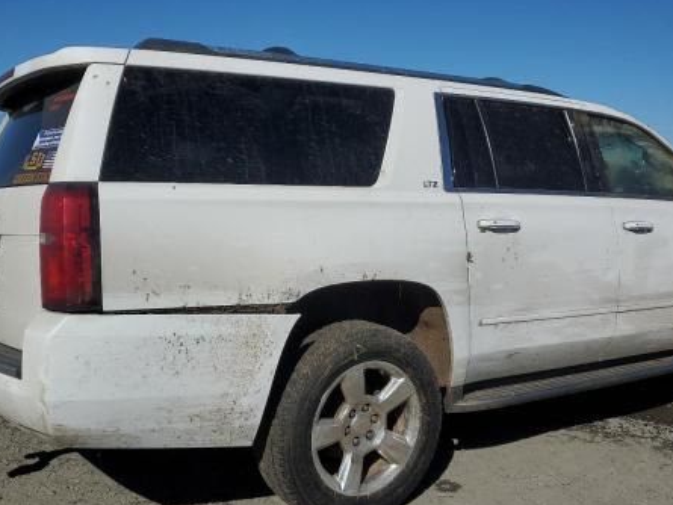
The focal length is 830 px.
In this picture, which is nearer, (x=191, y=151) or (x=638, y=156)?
(x=191, y=151)

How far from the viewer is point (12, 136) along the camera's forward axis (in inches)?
152

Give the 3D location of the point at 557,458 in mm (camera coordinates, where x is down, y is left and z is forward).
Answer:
(1085, -1161, 4285)

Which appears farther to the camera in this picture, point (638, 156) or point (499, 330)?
point (638, 156)

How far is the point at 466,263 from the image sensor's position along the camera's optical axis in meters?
3.74

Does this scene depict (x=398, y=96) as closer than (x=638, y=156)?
Yes

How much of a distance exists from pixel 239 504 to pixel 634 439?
2.31m

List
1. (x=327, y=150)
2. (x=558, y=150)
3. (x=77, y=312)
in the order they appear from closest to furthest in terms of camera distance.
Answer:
(x=77, y=312) < (x=327, y=150) < (x=558, y=150)

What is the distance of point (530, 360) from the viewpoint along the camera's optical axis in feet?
13.4

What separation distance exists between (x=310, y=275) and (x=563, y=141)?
195cm

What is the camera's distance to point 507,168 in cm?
413

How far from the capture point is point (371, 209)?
351cm

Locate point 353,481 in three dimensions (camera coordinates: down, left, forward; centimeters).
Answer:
(97, -7, 346)

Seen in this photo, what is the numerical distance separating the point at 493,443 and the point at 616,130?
1980mm

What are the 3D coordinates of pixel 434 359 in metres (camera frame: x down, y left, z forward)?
(0.50, -0.46, 3.86)

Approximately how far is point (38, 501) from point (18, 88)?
1.84 m

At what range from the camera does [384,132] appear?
12.3 feet

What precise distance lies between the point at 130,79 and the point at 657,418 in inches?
147

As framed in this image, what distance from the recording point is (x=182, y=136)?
10.5 ft

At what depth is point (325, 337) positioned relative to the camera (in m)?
3.41

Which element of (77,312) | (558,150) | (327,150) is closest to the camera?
(77,312)

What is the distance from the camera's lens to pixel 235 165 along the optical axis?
3269 mm

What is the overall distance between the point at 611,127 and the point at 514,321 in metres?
1.60
